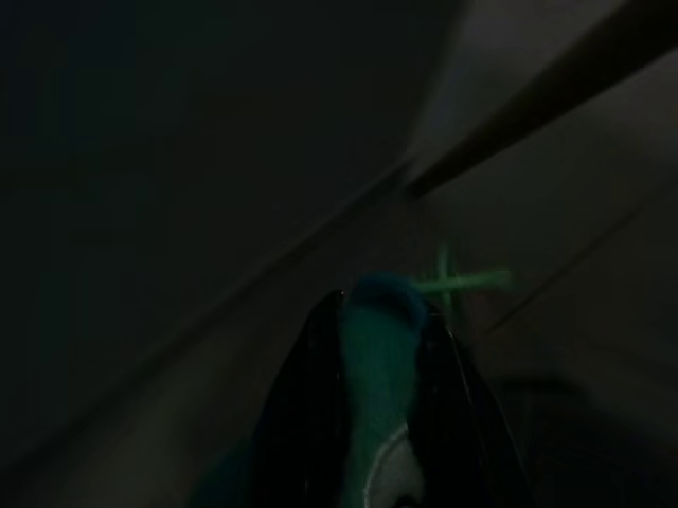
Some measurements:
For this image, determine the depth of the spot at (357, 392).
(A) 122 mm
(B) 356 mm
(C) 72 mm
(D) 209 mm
(C)
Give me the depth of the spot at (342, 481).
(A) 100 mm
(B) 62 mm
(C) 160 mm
(B)
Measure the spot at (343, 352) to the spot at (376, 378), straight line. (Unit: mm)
8 mm
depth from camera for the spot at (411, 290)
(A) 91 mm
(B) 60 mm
(A)
